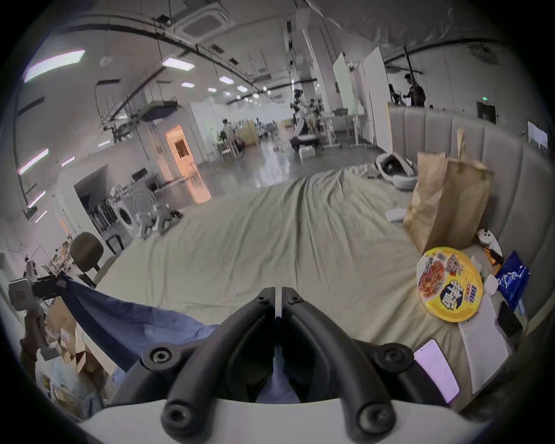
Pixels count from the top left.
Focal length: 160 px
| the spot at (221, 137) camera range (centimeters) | 560.5 |
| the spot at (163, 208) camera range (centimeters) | 92.3 |
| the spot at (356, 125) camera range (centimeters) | 333.3 |
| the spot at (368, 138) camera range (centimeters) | 308.3 |
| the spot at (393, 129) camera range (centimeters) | 68.9 |
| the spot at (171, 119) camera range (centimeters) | 553.5 |
